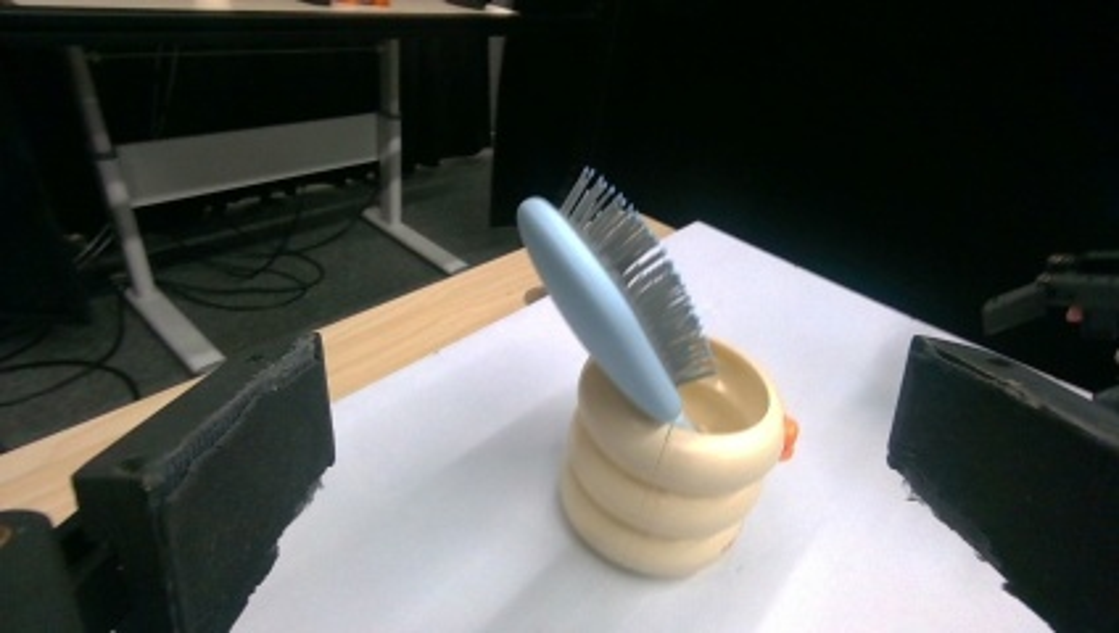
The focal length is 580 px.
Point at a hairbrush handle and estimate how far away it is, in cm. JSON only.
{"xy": [584, 291], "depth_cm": 18.3}
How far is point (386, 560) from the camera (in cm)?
28.3
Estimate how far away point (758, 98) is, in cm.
132.5
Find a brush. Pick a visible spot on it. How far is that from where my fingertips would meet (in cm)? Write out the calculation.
Where the fingertips would meet: at (608, 354), depth ~ 11.4 cm
Brush: at (600, 259), depth ~ 18.7 cm
Forward = object depth - fingertip depth = 18.7 - 11.4 = 7.3 cm
Right of the fingertips ~ 0.4 cm
Down from the fingertips ~ -2.6 cm
Straight-line distance = sqrt(forward**2 + right**2 + down**2) = sqrt(7.3**2 + 0.4**2 + (-2.6)**2) = 7.8 cm
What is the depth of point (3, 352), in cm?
123.5
